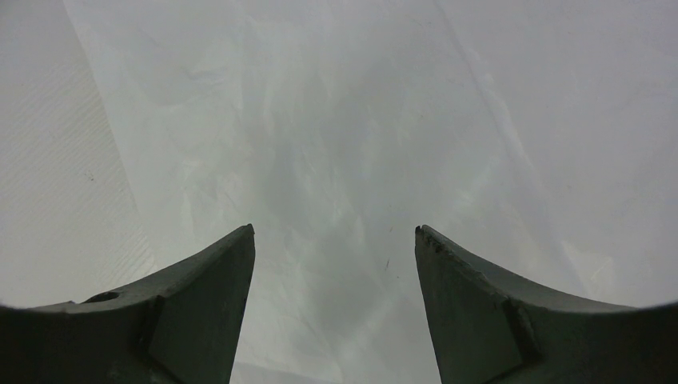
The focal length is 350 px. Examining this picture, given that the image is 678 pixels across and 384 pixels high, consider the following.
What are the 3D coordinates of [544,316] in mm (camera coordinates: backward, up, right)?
(-56, -20, 34)

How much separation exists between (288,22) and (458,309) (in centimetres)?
23.2

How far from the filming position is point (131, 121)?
0.24 metres

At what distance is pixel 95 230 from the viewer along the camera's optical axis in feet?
0.75

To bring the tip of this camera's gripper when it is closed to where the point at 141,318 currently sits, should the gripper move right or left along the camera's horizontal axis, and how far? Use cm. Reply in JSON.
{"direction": "left", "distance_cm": 3.5}

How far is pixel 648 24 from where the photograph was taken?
10.38 inches

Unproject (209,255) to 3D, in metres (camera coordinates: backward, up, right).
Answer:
(-0.106, -0.019, -0.039)

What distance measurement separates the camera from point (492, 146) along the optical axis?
247mm

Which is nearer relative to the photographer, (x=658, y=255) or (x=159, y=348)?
(x=159, y=348)

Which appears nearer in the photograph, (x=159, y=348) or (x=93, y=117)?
(x=159, y=348)

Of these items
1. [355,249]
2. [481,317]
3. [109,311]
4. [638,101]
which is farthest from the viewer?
[638,101]

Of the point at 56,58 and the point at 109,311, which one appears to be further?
the point at 56,58

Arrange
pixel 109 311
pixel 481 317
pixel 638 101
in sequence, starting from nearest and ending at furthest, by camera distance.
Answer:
pixel 109 311 → pixel 481 317 → pixel 638 101

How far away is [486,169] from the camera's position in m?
0.24

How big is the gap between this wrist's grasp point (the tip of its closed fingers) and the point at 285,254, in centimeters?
9.1

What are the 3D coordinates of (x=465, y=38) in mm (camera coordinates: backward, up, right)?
(-258, 116, 96)

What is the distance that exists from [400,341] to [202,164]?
0.584 feet

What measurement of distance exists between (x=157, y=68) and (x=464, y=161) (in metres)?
0.23

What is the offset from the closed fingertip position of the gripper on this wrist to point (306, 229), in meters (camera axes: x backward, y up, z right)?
(-0.085, -0.008, -0.019)

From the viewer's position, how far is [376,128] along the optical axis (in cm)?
24.6

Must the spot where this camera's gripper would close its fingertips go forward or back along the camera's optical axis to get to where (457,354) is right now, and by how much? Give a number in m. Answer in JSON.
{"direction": "back", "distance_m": 0.053}

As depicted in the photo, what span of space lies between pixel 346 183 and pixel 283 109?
0.226 ft

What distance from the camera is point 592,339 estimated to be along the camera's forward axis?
1.89 inches

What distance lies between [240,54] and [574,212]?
26.3 cm

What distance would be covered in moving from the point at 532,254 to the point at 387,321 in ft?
0.36

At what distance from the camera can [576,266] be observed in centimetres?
23.8

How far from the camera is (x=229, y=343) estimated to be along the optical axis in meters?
0.11
